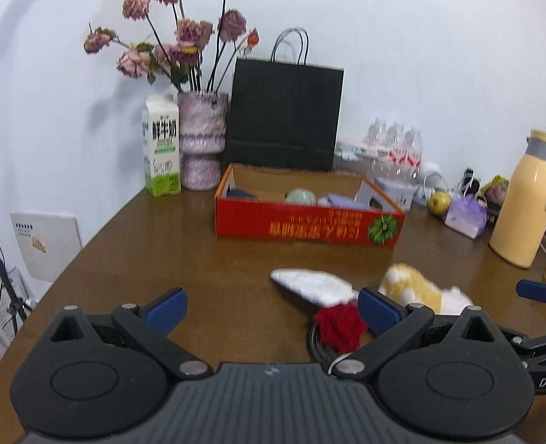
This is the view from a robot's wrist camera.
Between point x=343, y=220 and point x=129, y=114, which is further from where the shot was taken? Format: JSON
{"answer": "point x=129, y=114"}
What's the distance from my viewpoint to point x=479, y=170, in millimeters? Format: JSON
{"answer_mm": 770}
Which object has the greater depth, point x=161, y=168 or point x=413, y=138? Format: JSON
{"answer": "point x=413, y=138"}
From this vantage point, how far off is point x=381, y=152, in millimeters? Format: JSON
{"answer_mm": 590}
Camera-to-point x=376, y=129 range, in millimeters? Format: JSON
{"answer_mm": 691}
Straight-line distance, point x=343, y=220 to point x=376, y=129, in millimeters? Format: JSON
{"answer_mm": 408}
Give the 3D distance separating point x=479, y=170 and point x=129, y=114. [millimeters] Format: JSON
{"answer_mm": 1194}
